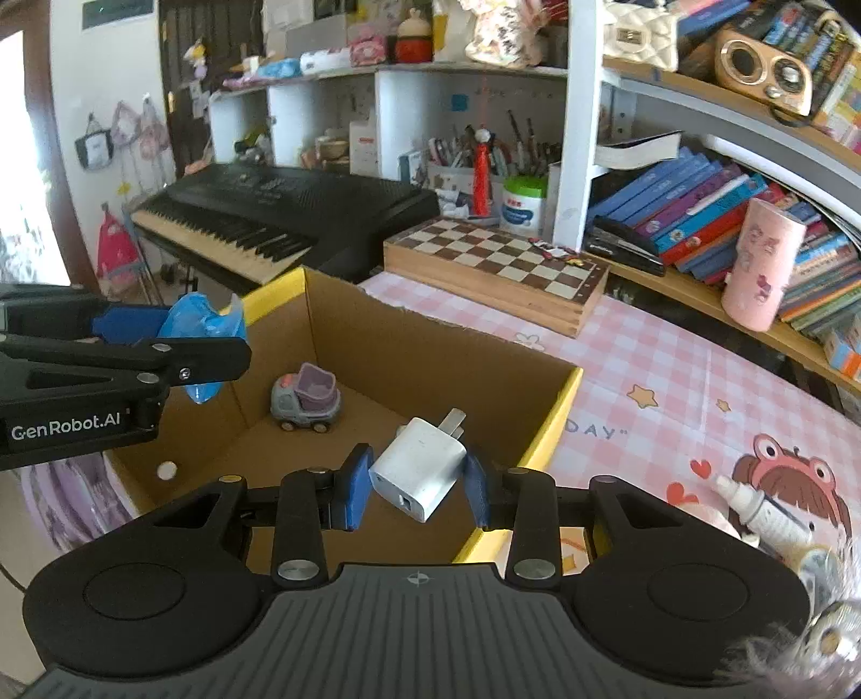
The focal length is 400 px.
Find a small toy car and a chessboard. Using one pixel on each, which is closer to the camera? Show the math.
Small toy car: pixel (306, 399), depth ≈ 30.9 cm
Chessboard: pixel (494, 268), depth ≈ 47.1 cm
Comparison: 30.9 < 47.1
Closer: small toy car
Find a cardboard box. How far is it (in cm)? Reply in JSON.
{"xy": [399, 365], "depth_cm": 30.6}
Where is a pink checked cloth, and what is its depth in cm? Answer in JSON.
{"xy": [668, 411], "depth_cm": 34.4}
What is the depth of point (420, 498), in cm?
12.1
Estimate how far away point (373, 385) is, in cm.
34.3
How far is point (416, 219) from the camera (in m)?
0.643
